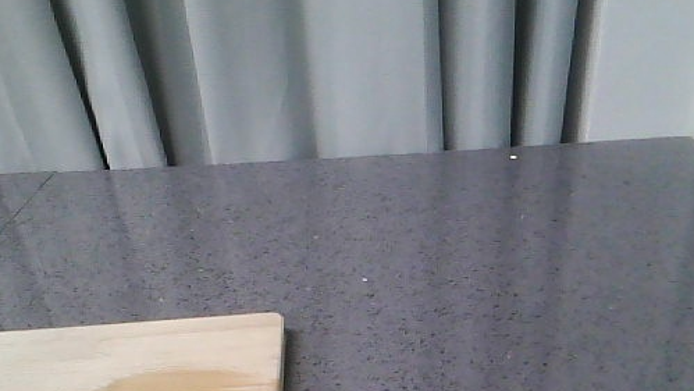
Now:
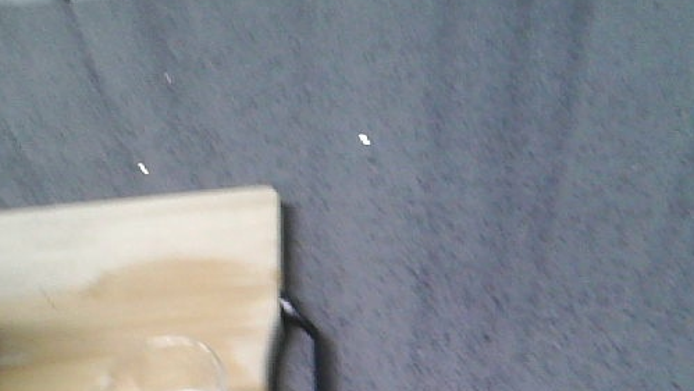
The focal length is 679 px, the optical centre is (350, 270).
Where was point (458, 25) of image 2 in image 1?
[450, 194]
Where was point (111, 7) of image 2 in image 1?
[146, 174]
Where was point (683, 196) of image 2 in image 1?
[656, 332]
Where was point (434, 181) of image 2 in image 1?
[427, 314]
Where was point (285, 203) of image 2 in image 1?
[289, 329]
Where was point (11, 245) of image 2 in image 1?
[33, 356]
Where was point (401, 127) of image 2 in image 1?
[398, 270]
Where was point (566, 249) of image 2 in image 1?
[549, 373]
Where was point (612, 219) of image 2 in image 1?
[591, 348]
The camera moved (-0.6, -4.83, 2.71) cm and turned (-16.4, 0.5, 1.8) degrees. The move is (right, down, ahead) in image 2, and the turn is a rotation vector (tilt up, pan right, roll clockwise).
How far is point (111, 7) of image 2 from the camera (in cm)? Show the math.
Same point in image 1: (146, 174)
Lens distortion: small
Without the rotation = (146, 174) rotated by (16.4, -0.5, -1.8) degrees = (115, -32)
Disparity in y = -32 - 7 = -39 px
Pixels from centre = -32 - 270 = -302 px
Depth = (focal length × move down - pixels from centre × move ahead) / disparity = (679 × (-4.83) - (-302) × 2.71) / (-39) = (-3279.57 - (-818.42)) / (-39) = -2461.15 / (-39) = 63.1 cm
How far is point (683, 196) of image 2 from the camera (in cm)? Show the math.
Same point in image 1: (656, 332)
Lens distortion: small
Without the rotation = (656, 332) rotated by (16.4, -0.5, -1.8) degrees = (653, 126)
Disparity in y = 126 - 196 = -70 px
Pixels from centre = 126 - 270 = -144 px
Depth = (focal length × move down - pixels from centre × move ahead) / disparity = (679 × (-4.83) - (-144) × 2.71) / (-70) = (-3279.57 - (-390.24)) / (-70) = -2889.33 / (-70) = 41.3 cm
